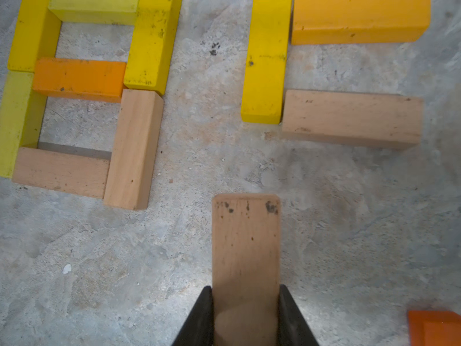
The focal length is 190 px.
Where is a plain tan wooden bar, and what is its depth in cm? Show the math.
Location: (376, 120)
Endpoints: (283, 113), (421, 124)
Size in pixels = √((421 − 283)² + (124 − 113)²) = 138 px
Physical size ≈ 9.1 cm
Depth = focal length × physical size / size in pixels = 190 × 9.1 / 138 = 12.5 cm
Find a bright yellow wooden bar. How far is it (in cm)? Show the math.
Location: (268, 39)
Endpoints: (246, 58), (285, 62)
Size in pixels = √((285 − 246)² + (62 − 58)²) = 39 px
Physical size ≈ 2.9 cm
Depth = focal length × physical size / size in pixels = 190 × 2.9 / 39 = 14.1 cm
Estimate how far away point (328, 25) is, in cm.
14.1
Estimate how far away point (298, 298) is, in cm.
14.4
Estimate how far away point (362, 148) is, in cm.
14.6
